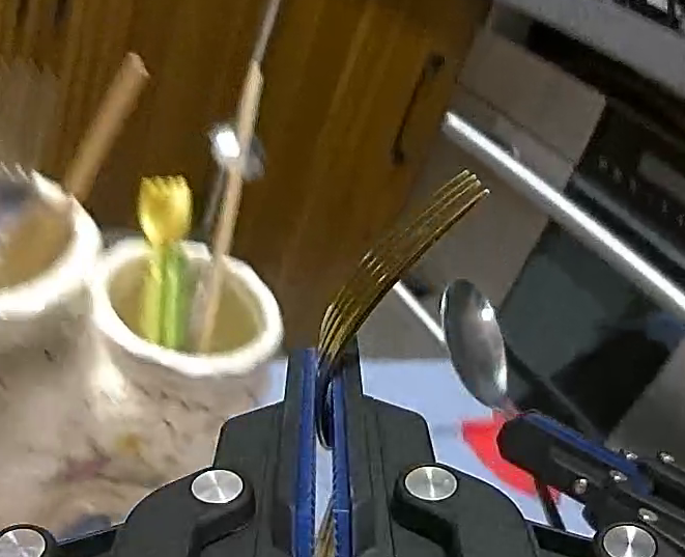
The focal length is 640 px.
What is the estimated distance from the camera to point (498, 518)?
7.4 cm

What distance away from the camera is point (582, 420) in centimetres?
62.1

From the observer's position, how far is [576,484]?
207 millimetres

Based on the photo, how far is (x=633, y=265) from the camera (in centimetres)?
51.7

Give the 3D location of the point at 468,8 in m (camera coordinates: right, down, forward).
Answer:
(0.153, -0.317, 0.701)

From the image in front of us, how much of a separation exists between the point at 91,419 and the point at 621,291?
19.99 inches

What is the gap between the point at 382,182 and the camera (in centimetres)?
84.9

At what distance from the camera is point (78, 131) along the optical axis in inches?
40.28

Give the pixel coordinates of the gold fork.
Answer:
(399,244)

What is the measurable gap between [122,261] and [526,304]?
50.4cm

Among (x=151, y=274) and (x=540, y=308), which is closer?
(x=151, y=274)

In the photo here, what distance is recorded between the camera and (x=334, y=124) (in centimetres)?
93.0

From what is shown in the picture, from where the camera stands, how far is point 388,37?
0.82 metres

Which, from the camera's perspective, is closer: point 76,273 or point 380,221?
point 76,273

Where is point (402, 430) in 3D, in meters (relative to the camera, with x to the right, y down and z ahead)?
(0.009, 0.024, 0.096)

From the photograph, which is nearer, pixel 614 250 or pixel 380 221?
pixel 614 250

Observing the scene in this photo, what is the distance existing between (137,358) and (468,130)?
0.53m

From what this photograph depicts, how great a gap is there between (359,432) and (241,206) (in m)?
1.11
